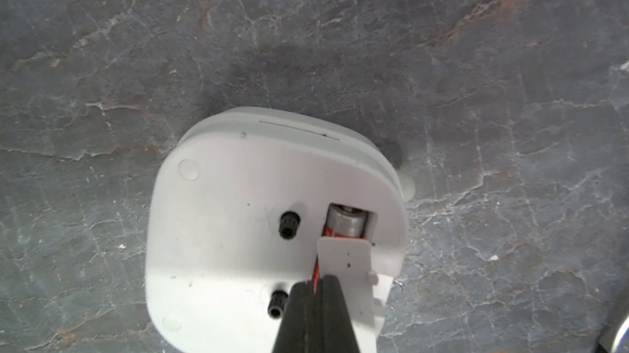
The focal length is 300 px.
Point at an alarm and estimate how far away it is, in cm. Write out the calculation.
Position in the image: (225, 246)
Edge pixels: (149, 220), (402, 267)
Apparent size = sqrt((402 - 149)^2 + (267 - 220)^2) = 257 px
Actual size: about 8.7 cm
Distance from the camera = focal length * actual size / apparent size = 300 * 8.7 / 257 = 10.2 cm
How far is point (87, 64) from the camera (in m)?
0.129
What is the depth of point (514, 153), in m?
0.133
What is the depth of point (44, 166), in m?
0.141
